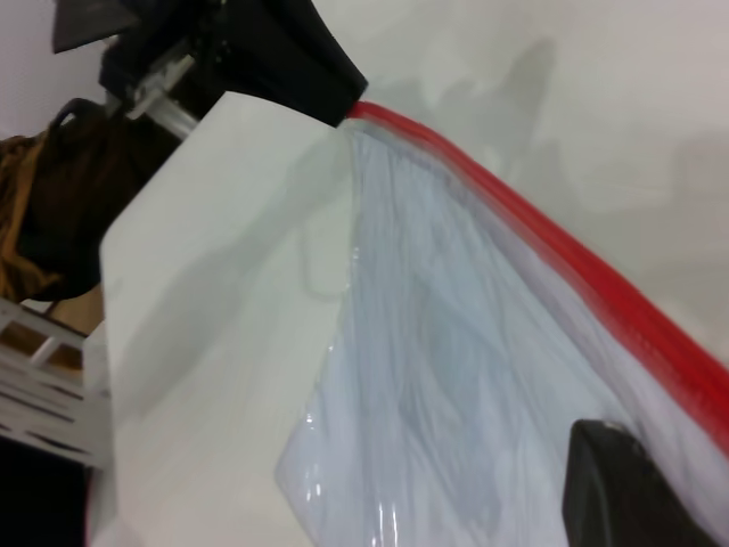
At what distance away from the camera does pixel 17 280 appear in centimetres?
173.7

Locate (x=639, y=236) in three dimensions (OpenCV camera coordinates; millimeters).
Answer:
(128, -20, 318)

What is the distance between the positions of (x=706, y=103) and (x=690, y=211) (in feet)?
0.191

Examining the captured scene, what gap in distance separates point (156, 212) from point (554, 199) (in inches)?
18.60

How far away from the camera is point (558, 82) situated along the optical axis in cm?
40.1

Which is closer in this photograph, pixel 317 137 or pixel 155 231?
pixel 317 137

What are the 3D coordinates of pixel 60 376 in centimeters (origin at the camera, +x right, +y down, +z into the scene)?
(-54.6, 17.9, 128.3)

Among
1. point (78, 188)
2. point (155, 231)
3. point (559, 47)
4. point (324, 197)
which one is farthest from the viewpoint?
point (78, 188)

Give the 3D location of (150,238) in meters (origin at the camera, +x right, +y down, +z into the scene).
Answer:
(-0.208, -0.041, 0.697)

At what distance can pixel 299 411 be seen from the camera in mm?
425

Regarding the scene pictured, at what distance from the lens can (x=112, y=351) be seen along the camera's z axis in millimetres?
641

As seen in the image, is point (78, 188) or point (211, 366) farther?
point (78, 188)

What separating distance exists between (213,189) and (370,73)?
0.194m

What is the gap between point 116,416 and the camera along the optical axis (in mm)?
578

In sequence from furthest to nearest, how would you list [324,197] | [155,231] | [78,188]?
[78,188]
[155,231]
[324,197]

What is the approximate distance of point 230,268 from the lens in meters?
0.562

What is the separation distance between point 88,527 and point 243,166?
0.686 m

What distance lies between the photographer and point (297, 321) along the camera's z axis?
46.7 cm

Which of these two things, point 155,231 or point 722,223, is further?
point 155,231

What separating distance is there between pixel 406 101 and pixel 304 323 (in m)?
0.175

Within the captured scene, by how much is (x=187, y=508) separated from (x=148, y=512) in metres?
0.045

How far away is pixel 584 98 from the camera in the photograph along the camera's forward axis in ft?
1.250

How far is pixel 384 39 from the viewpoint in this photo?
559 mm
